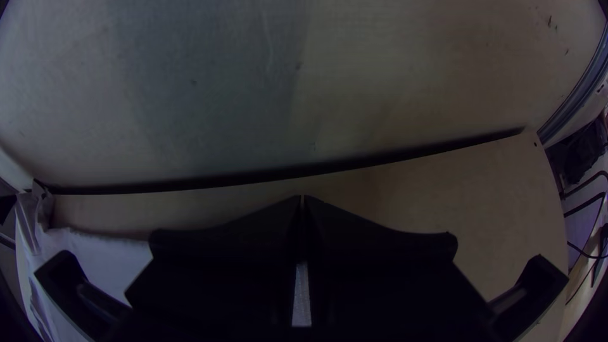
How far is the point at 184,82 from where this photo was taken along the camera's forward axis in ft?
0.310

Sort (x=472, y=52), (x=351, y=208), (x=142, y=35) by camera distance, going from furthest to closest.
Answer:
1. (x=351, y=208)
2. (x=472, y=52)
3. (x=142, y=35)

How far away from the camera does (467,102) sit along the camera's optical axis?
0.127m

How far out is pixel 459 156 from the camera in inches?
6.26

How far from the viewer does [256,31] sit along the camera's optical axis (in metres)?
0.079

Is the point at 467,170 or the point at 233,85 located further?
the point at 467,170

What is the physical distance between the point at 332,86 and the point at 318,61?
0.058 feet

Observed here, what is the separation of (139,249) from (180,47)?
170mm

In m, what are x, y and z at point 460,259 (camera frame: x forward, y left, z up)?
(0.117, -0.121, -0.088)

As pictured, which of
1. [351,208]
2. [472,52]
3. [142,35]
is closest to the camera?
[142,35]

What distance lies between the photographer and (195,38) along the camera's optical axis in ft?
0.249

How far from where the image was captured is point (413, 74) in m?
0.104

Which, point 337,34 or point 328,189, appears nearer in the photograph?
point 337,34

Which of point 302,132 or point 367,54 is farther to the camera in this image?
point 302,132

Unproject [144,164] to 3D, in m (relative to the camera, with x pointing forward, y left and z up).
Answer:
(0.151, 0.136, -0.017)

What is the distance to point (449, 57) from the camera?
0.308 ft

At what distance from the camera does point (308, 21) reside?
0.077 meters

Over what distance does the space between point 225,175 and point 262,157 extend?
1.66 inches

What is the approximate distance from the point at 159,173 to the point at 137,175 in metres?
0.030

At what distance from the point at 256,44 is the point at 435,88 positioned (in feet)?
0.349

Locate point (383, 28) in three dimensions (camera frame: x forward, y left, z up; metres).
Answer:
(0.081, -0.035, 0.051)

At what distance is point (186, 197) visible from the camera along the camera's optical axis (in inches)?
6.22

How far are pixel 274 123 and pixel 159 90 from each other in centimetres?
7.1
